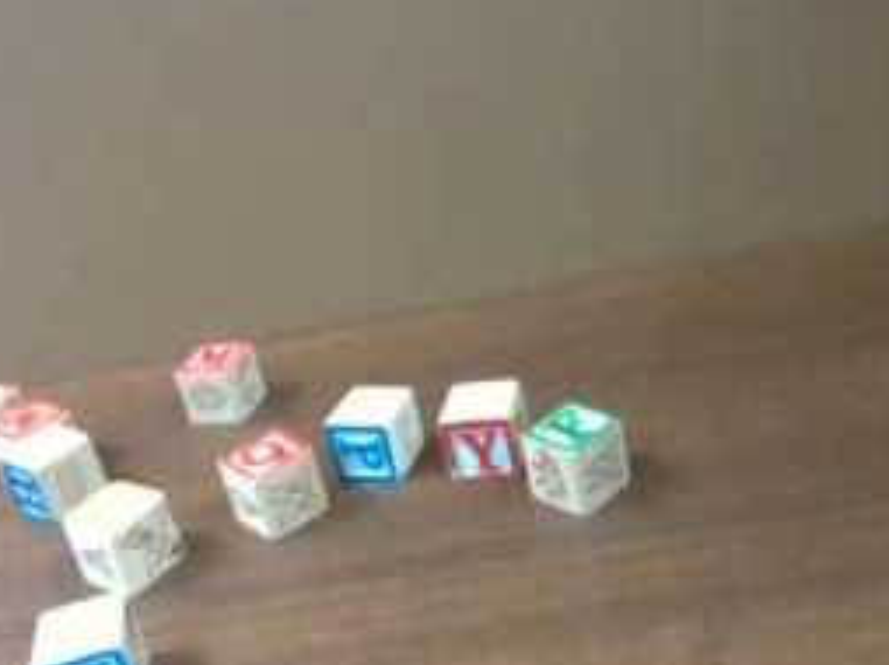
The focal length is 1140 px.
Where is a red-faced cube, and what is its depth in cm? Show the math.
Position in the image: (484, 411)
Opposite edges: (481, 383), (481, 477)
Size in pixels = 477 - 383 = 94 px
True size ≈ 3.9 cm
Distance = focal length * true size / size in pixels = 1140 * 3.9 / 94 = 47.3 cm
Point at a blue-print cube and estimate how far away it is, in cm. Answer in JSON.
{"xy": [89, 649], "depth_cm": 36.6}
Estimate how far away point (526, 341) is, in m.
0.577
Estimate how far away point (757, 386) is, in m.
0.499
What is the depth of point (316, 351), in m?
0.612
